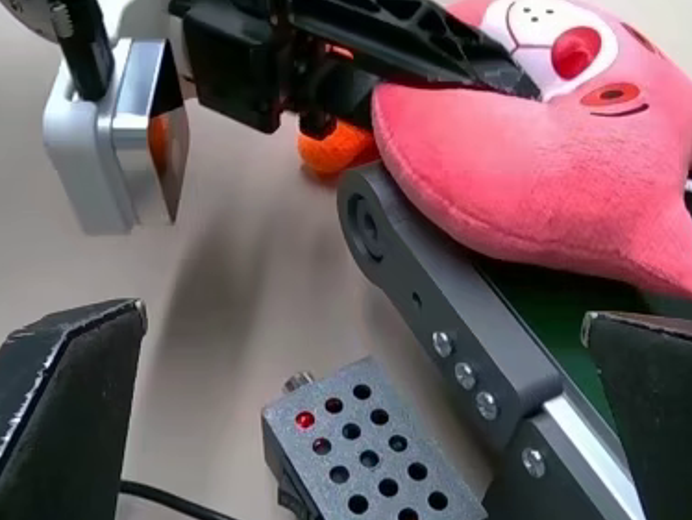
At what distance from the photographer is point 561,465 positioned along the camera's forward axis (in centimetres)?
17.4

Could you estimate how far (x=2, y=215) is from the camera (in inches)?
11.48

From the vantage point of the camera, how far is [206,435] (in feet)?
0.768

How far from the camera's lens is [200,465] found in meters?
0.227

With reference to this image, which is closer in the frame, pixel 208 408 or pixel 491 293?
pixel 491 293

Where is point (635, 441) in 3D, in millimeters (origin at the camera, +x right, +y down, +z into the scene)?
(37, 23, 94)

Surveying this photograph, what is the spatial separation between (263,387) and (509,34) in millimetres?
137

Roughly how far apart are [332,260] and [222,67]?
9.5cm

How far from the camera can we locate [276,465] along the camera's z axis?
217 millimetres

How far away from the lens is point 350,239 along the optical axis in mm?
243

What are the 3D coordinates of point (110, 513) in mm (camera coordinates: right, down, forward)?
(-28, 30, 84)

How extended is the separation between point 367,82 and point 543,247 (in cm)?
8.0

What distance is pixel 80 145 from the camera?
180mm

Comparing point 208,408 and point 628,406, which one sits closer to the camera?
point 628,406

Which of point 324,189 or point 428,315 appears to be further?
point 324,189

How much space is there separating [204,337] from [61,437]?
0.632 feet

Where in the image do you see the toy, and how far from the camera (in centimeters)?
[563,130], 19.4 centimeters

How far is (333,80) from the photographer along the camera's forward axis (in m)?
0.237
